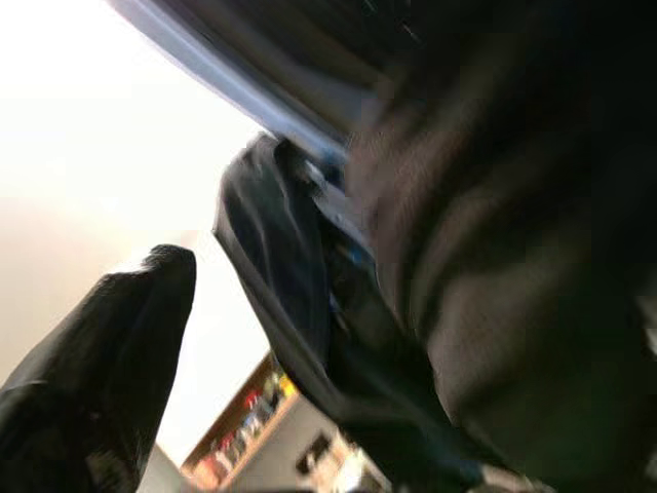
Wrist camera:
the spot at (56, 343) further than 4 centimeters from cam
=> yes
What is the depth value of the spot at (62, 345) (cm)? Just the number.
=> 6.1
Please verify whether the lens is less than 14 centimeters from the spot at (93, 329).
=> yes
